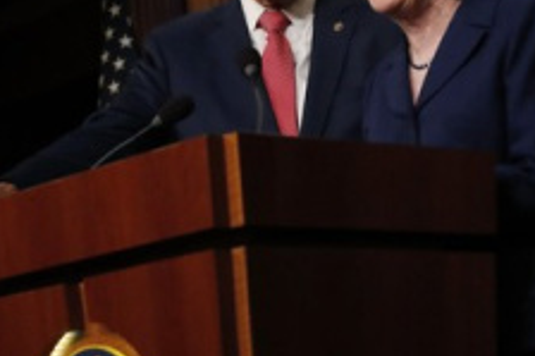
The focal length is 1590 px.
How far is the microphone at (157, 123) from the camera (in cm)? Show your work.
Opposite edges: (91, 165), (194, 103)
Real size across the view ~ 14.4 cm
Apparent size = sqrt((194 - 91)**2 + (165 - 103)**2) = 120 px
Distance from the camera = focal length * real size / apparent size = 1590 * 14.4 / 120 = 190.8 cm
